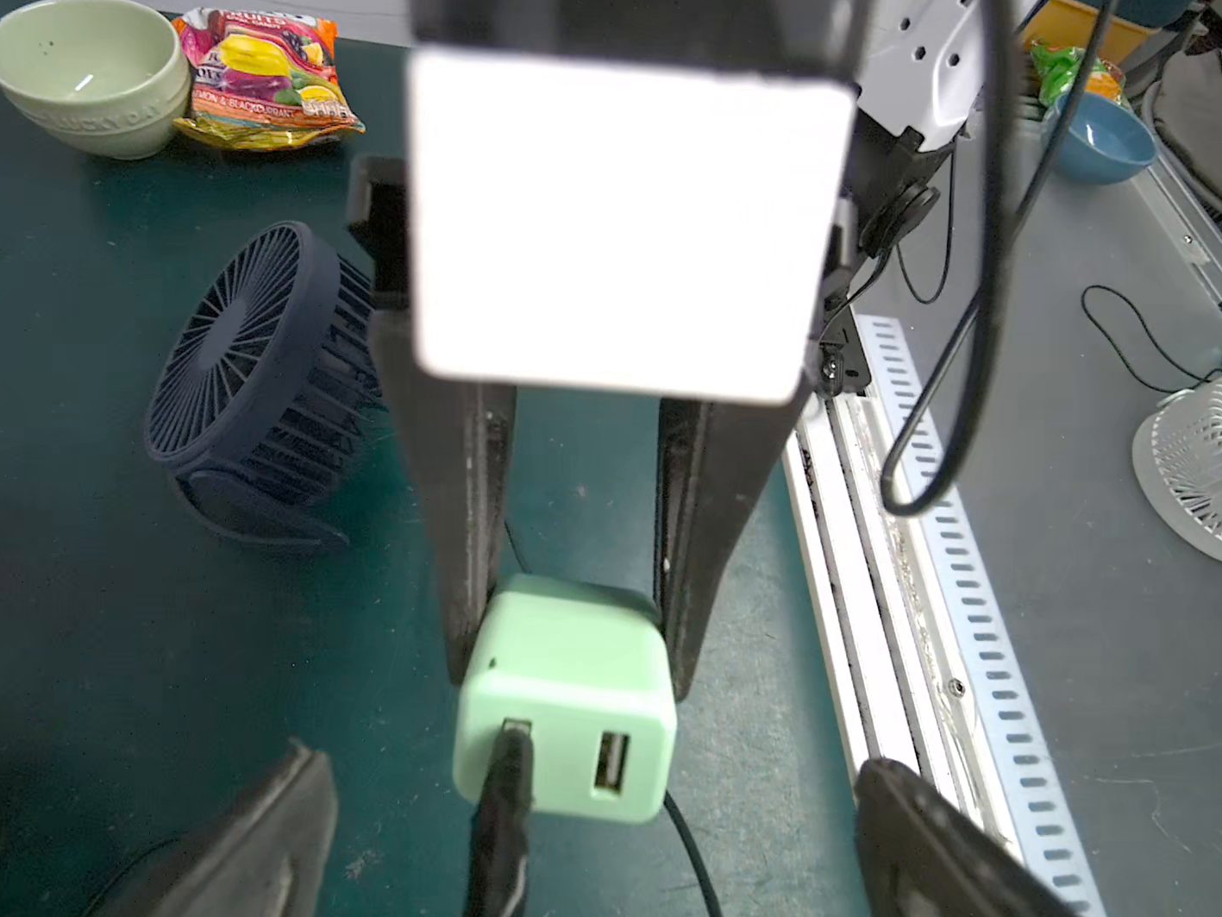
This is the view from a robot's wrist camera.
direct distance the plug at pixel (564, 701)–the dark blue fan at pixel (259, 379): 216mm
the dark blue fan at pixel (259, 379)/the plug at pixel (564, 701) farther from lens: the dark blue fan
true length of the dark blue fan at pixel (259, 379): 166mm
